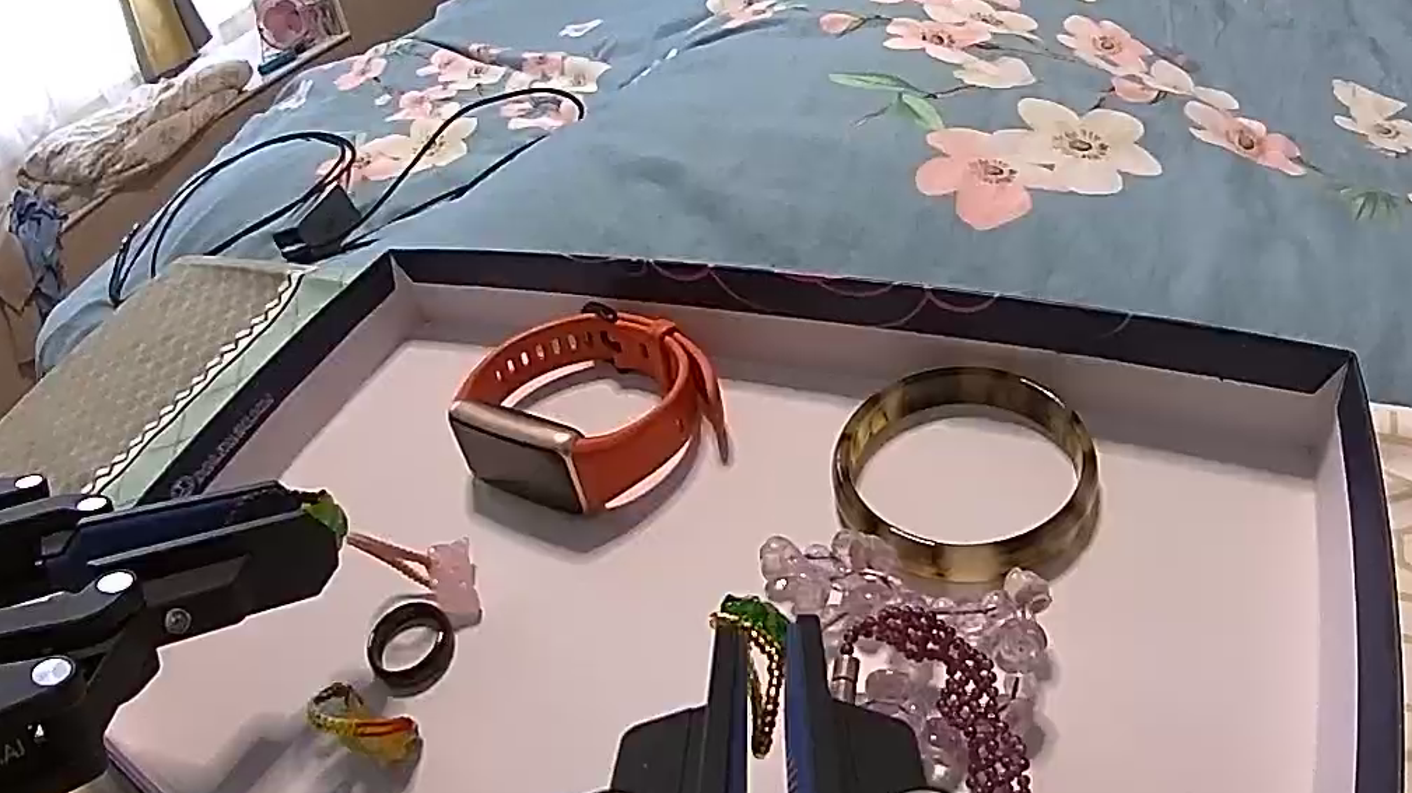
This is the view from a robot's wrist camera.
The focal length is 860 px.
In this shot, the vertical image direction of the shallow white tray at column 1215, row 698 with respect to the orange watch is down.
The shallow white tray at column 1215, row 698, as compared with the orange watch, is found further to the right in the image.
